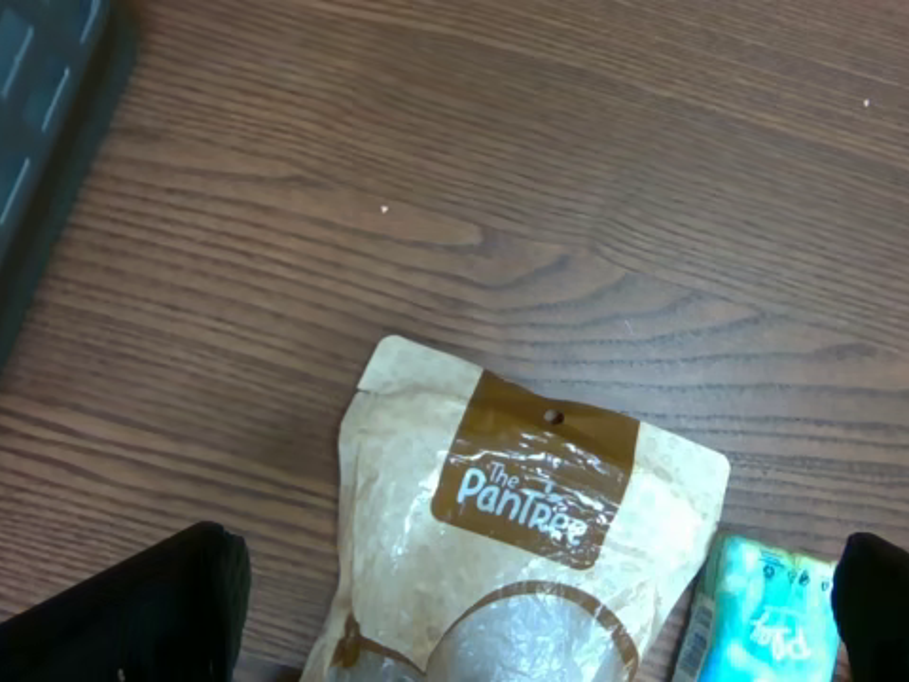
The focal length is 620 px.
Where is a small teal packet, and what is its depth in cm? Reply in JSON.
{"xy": [764, 637], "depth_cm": 23.0}
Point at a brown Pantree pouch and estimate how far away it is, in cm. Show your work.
Position in the image: (531, 504)
Edge pixels: (339, 505), (667, 614)
Span in the image = sqrt((667 - 339)^2 + (614 - 505)^2) = 346 px
Real span ≈ 13.4 cm
Depth = focal length * real span / span in the image = 620 * 13.4 / 346 = 24.0 cm
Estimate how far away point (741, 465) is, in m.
0.267
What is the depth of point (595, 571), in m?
0.234
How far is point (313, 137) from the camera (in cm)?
27.2
